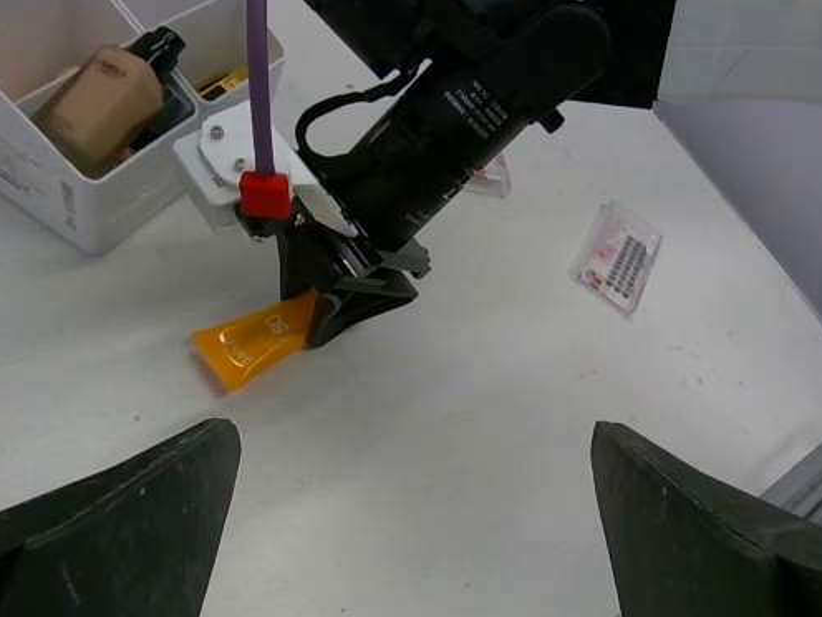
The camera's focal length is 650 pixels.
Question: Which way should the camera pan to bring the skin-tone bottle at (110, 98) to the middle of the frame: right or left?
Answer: left

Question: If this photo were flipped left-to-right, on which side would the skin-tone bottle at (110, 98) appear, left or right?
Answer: right

